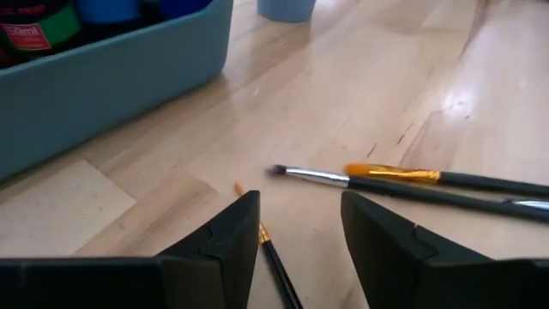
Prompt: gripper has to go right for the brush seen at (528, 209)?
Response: yep

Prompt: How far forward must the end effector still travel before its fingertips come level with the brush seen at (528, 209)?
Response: Still 0.8 inches.

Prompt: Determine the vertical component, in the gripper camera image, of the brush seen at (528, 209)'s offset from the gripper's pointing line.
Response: Roughly 0.5 inches down.

